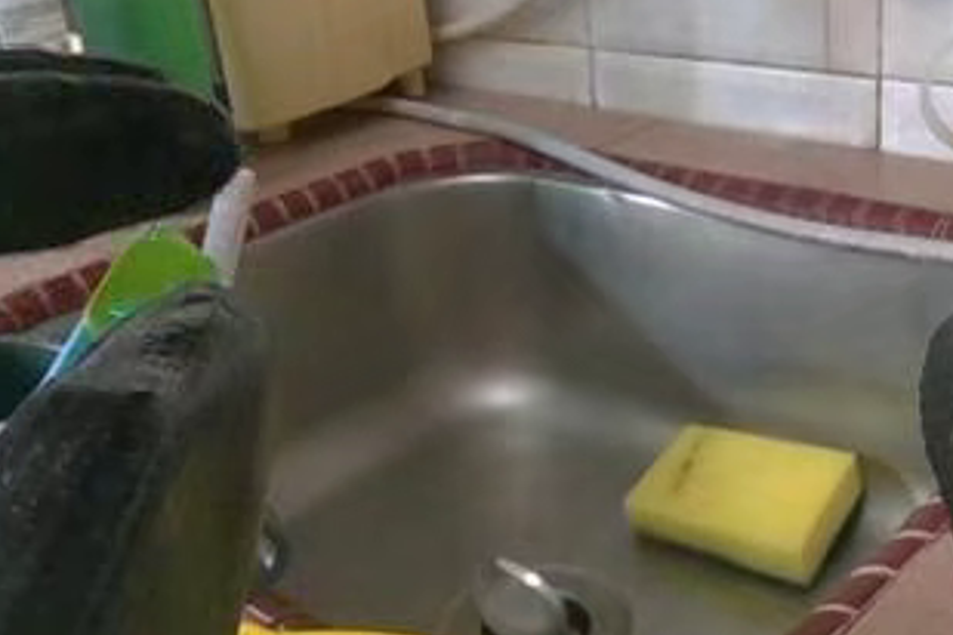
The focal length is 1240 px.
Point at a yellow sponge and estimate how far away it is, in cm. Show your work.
Location: (747, 500)
Endpoints: (655, 462), (839, 525)
Size in the image = sqrt((839 - 655)^2 + (525 - 462)^2) = 194 px
Physical size: about 9.5 cm
Distance from the camera = focal length * physical size / size in the image = 1240 * 9.5 / 194 = 60.7 cm
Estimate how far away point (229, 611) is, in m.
0.088
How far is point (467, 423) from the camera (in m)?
0.714
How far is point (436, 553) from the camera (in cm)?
63.0
